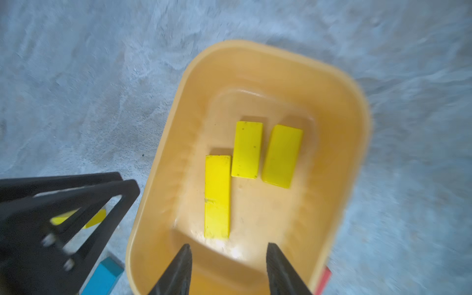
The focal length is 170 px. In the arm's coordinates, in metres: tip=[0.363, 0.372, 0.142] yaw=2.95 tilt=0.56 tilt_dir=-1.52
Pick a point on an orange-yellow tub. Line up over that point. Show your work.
Orange-yellow tub: at (248, 81)
Going straight down, the gripper lands at: (244, 205)
Offset right in the picture ≈ 0.005 m
Offset up in the picture ≈ 0.135 m
Picture right, in the arm's axes = (cos(yaw), sin(yaw)) = (cos(2.95), sin(2.95)) = (-0.982, 0.190)
Picture up, in the arm's axes = (-sin(yaw), cos(yaw)) = (-0.190, -0.982)
Move = offset right × picture right + offset up × picture up = 0.005 × (-0.982, 0.190) + 0.135 × (-0.190, -0.982) = (-0.031, -0.132) m
New position = tip + move = (0.363, 0.372) + (-0.031, -0.132) = (0.332, 0.240) m
Length of the move = √((-0.031)² + (-0.132)²) = 0.136 m
Lined up before moving (within 0.02 m)? 0.136 ≥ 0.02, so no
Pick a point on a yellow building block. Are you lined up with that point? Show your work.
Yellow building block: at (217, 163)
Going straight down, the gripper lands at: (244, 205)
Offset right in the picture ≈ -0.031 m
Offset up in the picture ≈ 0.048 m
Picture right, in the arm's axes = (cos(yaw), sin(yaw)) = (cos(2.95), sin(2.95)) = (-0.982, 0.190)
Picture up, in the arm's axes = (-sin(yaw), cos(yaw)) = (-0.190, -0.982)
Move = offset right × picture right + offset up × picture up = -0.031 × (-0.982, 0.190) + 0.048 × (-0.190, -0.982) = (0.021, -0.053) m
New position = tip + move = (0.363, 0.372) + (0.021, -0.053) = (0.384, 0.319) m
Length of the move = √(0.021² + (-0.053)²) = 0.057 m
Lined up (within 0.02 m)? 0.057 ≥ 0.02, so no
